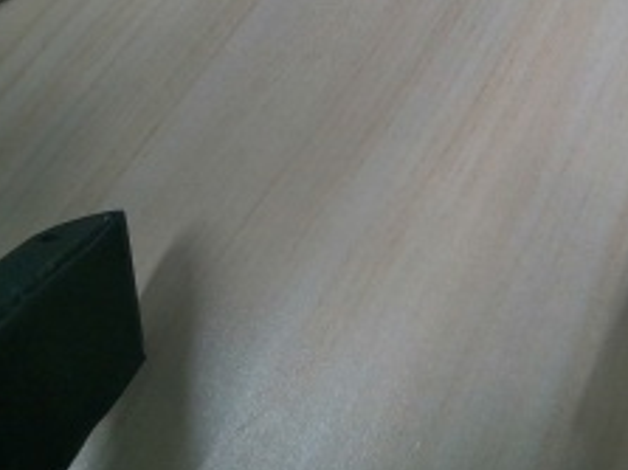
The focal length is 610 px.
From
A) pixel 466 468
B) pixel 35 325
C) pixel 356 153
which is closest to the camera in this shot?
pixel 35 325

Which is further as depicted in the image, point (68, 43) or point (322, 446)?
point (68, 43)

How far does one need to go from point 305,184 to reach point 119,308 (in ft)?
0.133

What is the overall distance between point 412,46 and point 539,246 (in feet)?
0.158

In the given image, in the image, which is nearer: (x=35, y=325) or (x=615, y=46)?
(x=35, y=325)

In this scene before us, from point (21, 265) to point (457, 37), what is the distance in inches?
3.55

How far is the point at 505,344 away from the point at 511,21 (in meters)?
0.068

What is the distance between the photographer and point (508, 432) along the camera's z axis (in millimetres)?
91

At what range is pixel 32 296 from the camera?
2.64 inches

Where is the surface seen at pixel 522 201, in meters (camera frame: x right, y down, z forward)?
(0.037, -0.006, 0.105)

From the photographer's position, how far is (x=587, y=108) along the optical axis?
112 millimetres

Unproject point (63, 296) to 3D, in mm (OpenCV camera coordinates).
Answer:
(-28, 7, 72)

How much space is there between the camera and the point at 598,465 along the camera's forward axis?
88 mm

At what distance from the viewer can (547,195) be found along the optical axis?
0.346 ft

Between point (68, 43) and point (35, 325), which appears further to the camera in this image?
point (68, 43)

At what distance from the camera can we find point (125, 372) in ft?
0.288

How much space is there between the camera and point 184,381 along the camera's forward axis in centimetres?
9.8

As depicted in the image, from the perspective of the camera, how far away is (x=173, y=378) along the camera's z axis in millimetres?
99

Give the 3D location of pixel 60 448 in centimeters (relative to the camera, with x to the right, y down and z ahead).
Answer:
(-2.8, 2.4, 7.3)

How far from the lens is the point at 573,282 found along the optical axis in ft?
0.324

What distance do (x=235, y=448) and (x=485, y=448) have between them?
0.037 metres

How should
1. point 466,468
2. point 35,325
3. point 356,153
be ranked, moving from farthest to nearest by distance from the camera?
point 356,153, point 466,468, point 35,325

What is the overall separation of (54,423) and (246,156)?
0.188 ft
